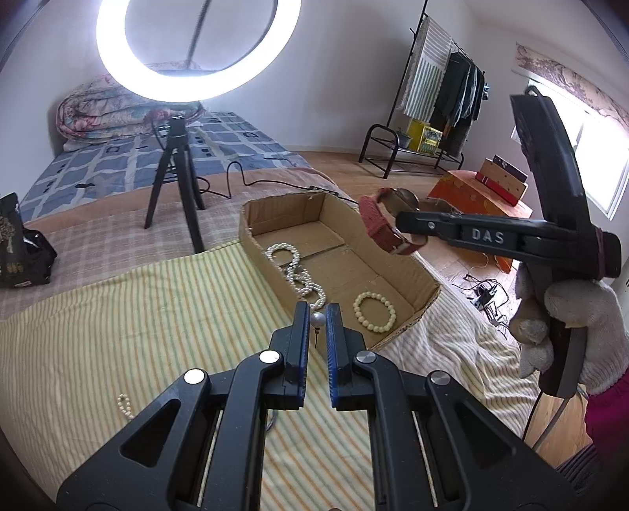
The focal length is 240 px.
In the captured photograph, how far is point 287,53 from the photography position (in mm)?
1251

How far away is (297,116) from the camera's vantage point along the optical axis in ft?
5.407

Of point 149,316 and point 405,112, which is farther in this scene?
point 405,112

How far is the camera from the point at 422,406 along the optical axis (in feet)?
0.200

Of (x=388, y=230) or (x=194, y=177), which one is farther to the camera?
(x=194, y=177)

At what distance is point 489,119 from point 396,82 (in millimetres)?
1392

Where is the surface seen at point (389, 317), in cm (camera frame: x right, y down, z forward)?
(9.7, 9.2, 29.9)

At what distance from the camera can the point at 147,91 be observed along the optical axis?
182 millimetres

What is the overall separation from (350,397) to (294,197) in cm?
35.1

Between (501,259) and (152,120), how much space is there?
201.3 cm

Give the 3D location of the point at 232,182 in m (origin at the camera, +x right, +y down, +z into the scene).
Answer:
(-0.187, -0.145, 0.511)

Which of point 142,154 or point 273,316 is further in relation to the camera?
point 142,154

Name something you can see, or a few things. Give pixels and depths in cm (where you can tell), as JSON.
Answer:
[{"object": "yellow-striped sheet", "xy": [137, 314], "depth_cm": 22.0}, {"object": "lit ring light", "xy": [196, 47]}, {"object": "small pearl strand", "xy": [125, 407]}, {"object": "pearl earring", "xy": [316, 319], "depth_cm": 11.4}, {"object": "black tripod", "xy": [185, 188], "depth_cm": 29.3}, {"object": "cardboard box", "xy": [426, 283], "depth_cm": 30.3}]

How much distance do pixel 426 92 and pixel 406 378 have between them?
2223 millimetres

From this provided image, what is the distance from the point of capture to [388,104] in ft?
6.435

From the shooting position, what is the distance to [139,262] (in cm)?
28.0

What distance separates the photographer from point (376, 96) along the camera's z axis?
1.844 metres

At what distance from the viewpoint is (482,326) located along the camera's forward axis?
0.334m
